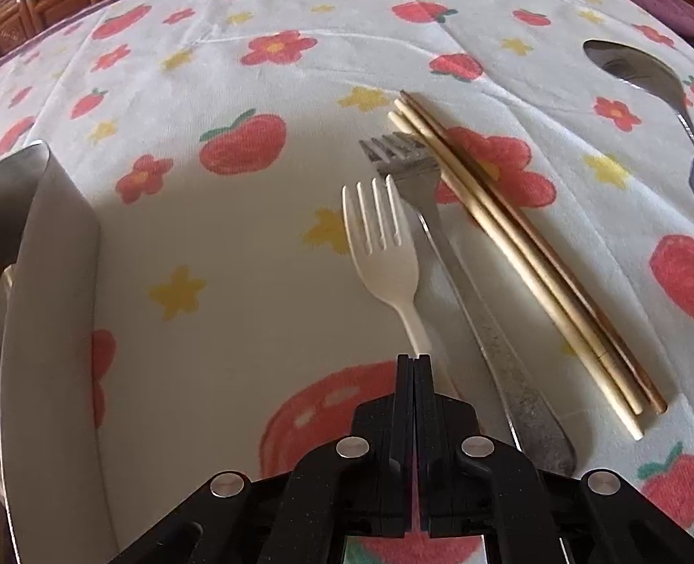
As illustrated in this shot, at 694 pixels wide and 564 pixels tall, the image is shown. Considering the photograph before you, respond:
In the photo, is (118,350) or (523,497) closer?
(523,497)

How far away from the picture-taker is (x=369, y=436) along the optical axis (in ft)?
0.28

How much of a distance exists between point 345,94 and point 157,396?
0.18 m

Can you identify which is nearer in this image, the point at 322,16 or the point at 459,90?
the point at 459,90

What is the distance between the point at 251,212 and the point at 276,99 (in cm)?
8.7

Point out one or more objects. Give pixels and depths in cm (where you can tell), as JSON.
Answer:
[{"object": "spoon", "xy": [642, 74]}, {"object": "grey utensil holder", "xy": [51, 280]}, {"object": "metal fork", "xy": [452, 273], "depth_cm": 15.4}, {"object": "white plastic fork", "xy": [378, 248], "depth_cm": 15.5}]

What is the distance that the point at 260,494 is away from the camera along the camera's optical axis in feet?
0.24

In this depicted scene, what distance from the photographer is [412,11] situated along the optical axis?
0.27 meters

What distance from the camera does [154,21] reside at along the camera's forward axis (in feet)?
1.06

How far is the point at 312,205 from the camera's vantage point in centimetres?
17.7

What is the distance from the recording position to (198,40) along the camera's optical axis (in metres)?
0.28

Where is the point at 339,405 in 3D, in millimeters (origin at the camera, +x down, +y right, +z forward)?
(42, -3, 134)

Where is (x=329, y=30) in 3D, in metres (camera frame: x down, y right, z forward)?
(-0.188, -0.020, 0.262)

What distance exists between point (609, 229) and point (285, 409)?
0.16 meters

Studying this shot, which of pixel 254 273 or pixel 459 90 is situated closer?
pixel 254 273

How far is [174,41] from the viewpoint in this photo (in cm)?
28.4

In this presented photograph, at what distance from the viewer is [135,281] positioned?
16.6 cm

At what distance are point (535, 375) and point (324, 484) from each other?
96mm
